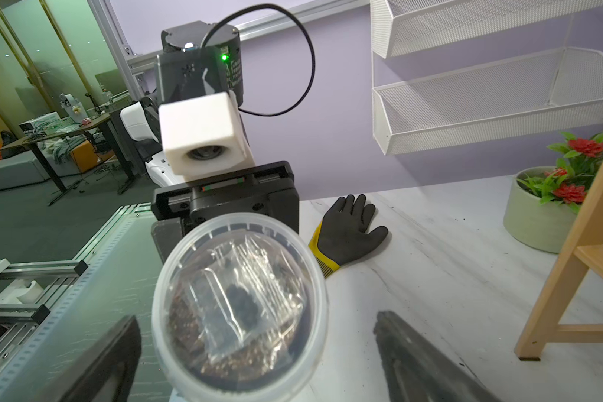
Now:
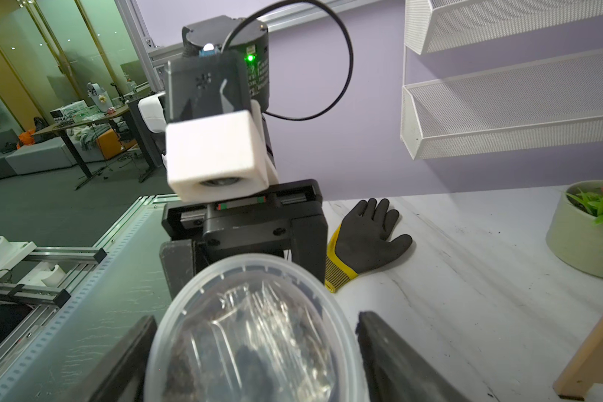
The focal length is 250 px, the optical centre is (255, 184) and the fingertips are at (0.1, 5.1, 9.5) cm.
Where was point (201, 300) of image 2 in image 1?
[193, 255]
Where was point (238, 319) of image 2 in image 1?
[226, 266]
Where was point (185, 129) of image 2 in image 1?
[175, 108]
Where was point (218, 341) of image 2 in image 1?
[211, 283]
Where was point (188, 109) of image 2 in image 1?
[176, 92]
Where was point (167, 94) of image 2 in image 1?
[156, 84]
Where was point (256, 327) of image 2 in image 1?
[242, 270]
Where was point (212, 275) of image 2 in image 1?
[202, 233]
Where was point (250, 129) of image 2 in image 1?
[229, 106]
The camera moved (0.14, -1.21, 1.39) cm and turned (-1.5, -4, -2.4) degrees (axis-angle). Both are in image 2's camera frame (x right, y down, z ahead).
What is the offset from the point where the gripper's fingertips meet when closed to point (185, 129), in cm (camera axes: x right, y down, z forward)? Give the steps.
In image 1: (175, 108)
Lens distortion: small, but non-square pixels can throw off triangulation
Depth by eye: about 8.1 cm
Right of the camera = (x - centre x) * depth / focal length = (185 - 255) * 8.1 / 250 = -2.3 cm
Down from the camera = (y - centre y) * depth / focal length = (129 - 184) * 8.1 / 250 = -1.8 cm
Offset = (right, down, depth) - fingertips = (-2.3, -1.8, 8.1) - (0.1, 5.1, 9.5) = (-2.4, -6.9, -1.4) cm
Would the fingertips close on that exact spot? no
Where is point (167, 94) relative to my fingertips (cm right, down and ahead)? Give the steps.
In image 1: (156, 84)
Lens distortion: small
Corrected for the turn = (156, 84) rotated by (1.5, 4, 2.4) degrees = (179, 75)
Shift in y = 75 - 94 = -19 px
Pixels from centre = 75 - 184 = -109 px
Depth = (focal length * move down - pixels from centre * move ahead) / shift = (250 * (-1.21) - (-109) * 1.39) / (-19) = (-302.5 - (-151.51)) / (-19) = -150.99 / (-19) = 7.9 cm
Right of the camera: about -2.8 cm
Down from the camera: about -2.6 cm
Offset = (right, down, depth) - fingertips = (-2.8, -2.6, 7.9) - (0.1, 5.1, 9.5) = (-2.9, -7.7, -1.6) cm
Would the fingertips close on that exact spot? no
